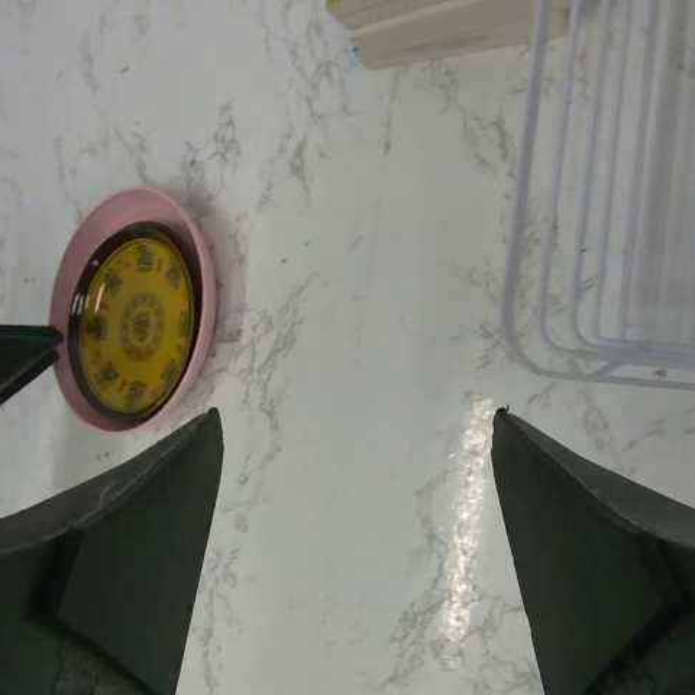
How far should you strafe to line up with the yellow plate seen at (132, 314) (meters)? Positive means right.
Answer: -0.184
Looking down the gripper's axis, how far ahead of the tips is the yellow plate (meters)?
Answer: 0.238
